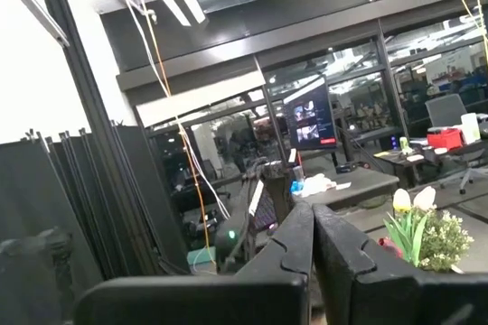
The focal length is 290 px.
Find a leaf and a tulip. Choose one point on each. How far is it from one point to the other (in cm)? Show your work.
Leaf: pixel (417, 239), depth: about 60.3 cm
Tulip: pixel (401, 199), depth: about 59.1 cm
Gap across the image: about 9.3 cm
Depth gap = 60.3 - 59.1 = 1.2 cm
Straight-line distance = sqrt(gap across the image^2 + depth gap^2) = sqrt(9.3^2 + 1.2^2) = 9.4 cm
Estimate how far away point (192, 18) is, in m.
2.827
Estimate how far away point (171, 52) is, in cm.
344.9
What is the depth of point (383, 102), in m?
3.630
